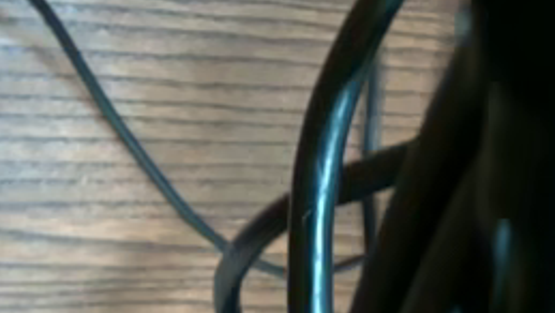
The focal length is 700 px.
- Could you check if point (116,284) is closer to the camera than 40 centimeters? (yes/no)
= Yes.
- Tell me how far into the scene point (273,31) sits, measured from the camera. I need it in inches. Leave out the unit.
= 11.3
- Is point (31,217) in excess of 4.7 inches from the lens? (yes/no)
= Yes.
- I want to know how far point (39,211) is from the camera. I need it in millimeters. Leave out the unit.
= 245
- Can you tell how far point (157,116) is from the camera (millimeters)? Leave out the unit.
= 264
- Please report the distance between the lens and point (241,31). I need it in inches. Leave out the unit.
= 11.0
